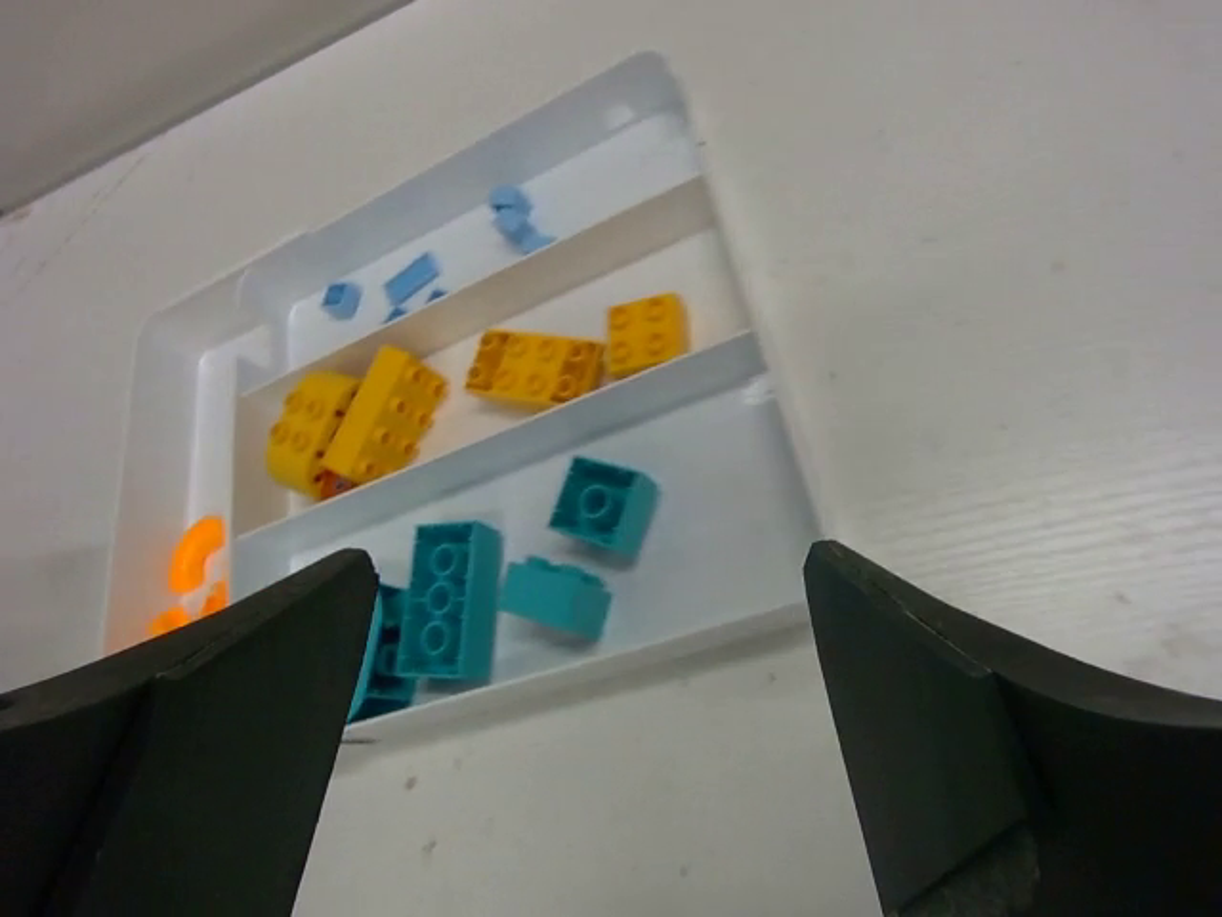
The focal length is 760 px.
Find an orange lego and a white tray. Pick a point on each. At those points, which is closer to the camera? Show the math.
Orange lego: pixel (646, 329), depth ≈ 31.1 cm
White tray: pixel (604, 161), depth ≈ 37.8 cm
Comparison: 31.1 < 37.8
Closer: orange lego
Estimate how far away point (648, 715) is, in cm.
28.2
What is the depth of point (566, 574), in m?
0.28
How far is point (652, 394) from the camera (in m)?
0.30
